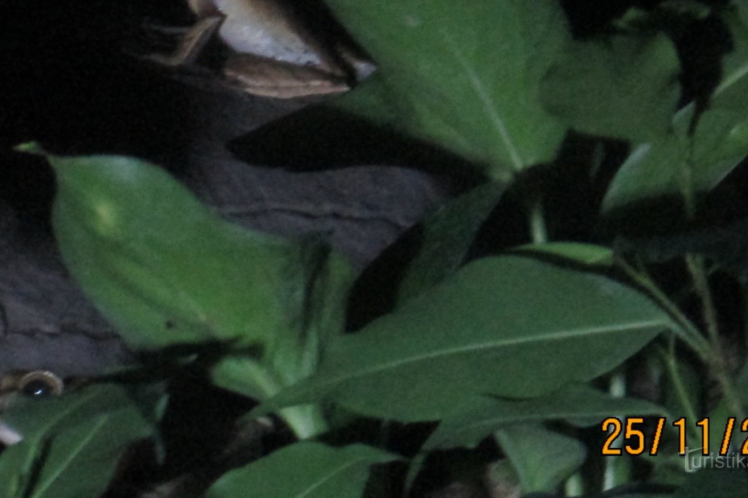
**Question:** If you stretched a string from the broad green leaf @ 483,342 straight to the plant stem @ 713,334, how long would it be? Roughly is fine.
**Answer:** 7 cm

**Question:** So how far away from us is the broad green leaf @ 483,342 in this picture? Roughly is fine.
**Answer:** 51 cm

